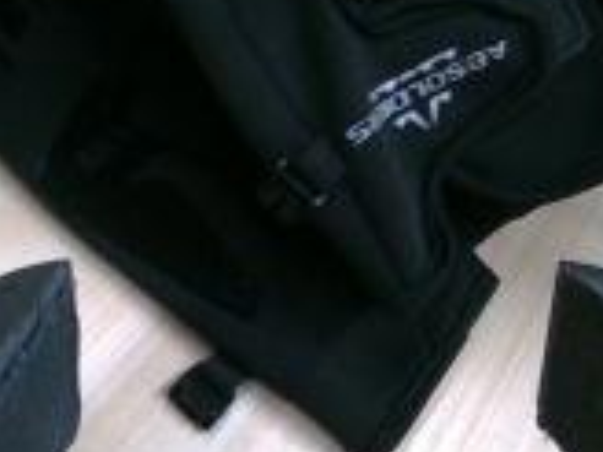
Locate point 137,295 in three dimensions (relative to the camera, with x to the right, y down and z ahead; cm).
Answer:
(-4.1, 1.8, 19.8)

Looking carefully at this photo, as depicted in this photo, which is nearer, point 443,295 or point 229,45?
point 229,45

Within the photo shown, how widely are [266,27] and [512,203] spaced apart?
0.276 ft

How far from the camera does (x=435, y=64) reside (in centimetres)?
19.2

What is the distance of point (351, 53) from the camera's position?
0.184 meters

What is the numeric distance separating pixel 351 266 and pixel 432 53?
0.054 m

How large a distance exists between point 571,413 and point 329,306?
113 mm

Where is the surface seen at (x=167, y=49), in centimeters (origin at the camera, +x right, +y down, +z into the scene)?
(-4.0, -5.2, 23.4)

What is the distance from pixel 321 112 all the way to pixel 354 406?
72 mm

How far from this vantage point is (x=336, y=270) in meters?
0.217

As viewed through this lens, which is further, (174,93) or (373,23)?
(174,93)

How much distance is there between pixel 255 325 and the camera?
0.647ft

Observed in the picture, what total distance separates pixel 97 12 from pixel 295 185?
0.282 ft

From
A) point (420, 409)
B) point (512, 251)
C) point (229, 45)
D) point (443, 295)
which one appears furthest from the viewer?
point (512, 251)

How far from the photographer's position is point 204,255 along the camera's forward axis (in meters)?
0.203

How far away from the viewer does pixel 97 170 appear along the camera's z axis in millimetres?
202

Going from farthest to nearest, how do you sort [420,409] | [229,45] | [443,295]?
[443,295] > [420,409] > [229,45]

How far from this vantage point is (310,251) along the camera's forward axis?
0.217 m

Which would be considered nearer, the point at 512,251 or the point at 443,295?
the point at 443,295

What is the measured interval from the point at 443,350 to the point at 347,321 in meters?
0.027

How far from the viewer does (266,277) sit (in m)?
0.208

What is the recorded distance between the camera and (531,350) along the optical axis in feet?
0.831

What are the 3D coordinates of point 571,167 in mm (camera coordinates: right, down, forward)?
(70, -15, 214)
